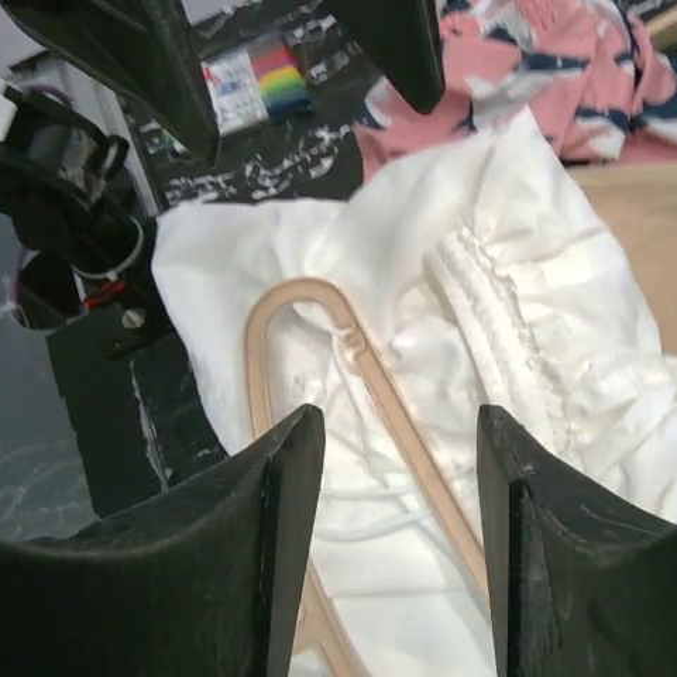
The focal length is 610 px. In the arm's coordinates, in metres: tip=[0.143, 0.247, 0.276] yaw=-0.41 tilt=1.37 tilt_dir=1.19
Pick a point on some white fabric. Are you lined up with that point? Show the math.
White fabric: pixel (467, 250)
Going straight down, the gripper lands at: (483, 569)
Error right in the image ≈ 0.006 m, ignoring height (the point only appears left of the landing spot because of the viewpoint)
Error up in the image ≈ 0.179 m
Image right, in the arm's axes = (cos(yaw), sin(yaw)) = (cos(-0.41), sin(-0.41)) = (0.917, -0.399)
Image up, in the arm's axes = (-sin(yaw), cos(yaw)) = (0.399, 0.917)
Move = error right · image right + error up · image up = 0.006 · (0.917, -0.399) + 0.179 · (0.399, 0.917) = (0.077, 0.162) m
New position = tip + move = (0.143, 0.247) + (0.077, 0.162) = (0.220, 0.409) m
Length of the move = √(0.077² + 0.162²) = 0.179 m
Lined up (within 0.02 m)? 0.179 ≥ 0.02, so no
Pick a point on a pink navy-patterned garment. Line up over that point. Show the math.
Pink navy-patterned garment: pixel (559, 57)
Going straight down, the gripper lands at: (483, 569)
Error right in the image ≈ 0.084 m
Error up in the image ≈ 0.364 m
Image right, in the arm's axes = (cos(yaw), sin(yaw)) = (cos(-0.41), sin(-0.41)) = (0.917, -0.399)
Image up, in the arm's axes = (-sin(yaw), cos(yaw)) = (0.399, 0.917)
Move = error right · image right + error up · image up = 0.084 · (0.917, -0.399) + 0.364 · (0.399, 0.917) = (0.222, 0.300) m
New position = tip + move = (0.143, 0.247) + (0.222, 0.300) = (0.365, 0.547) m
Length of the move = √(0.222² + 0.300²) = 0.373 m
Lined up to begin with (within 0.02 m)? 0.373 ≥ 0.02, so no
